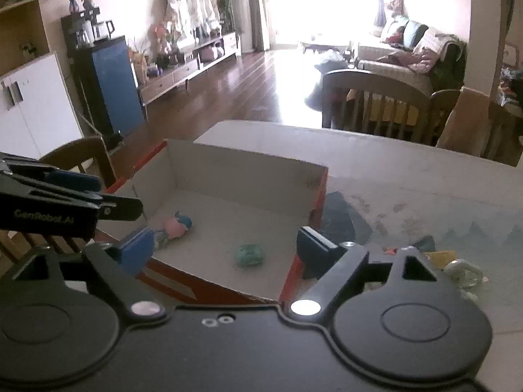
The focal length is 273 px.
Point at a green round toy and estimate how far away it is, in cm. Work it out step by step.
Location: (250, 254)
Edge pixels: (235, 257), (263, 254)
Size in pixels = √((263 - 235)² + (257 - 254)²) = 28 px
Real size ≈ 4.0 cm
Depth = focal length · real size / size in pixels = 273 · 4.0 / 28 = 39.0 cm
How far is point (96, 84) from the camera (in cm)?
201.9
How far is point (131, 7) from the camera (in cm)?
252.3
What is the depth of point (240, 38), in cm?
450.0
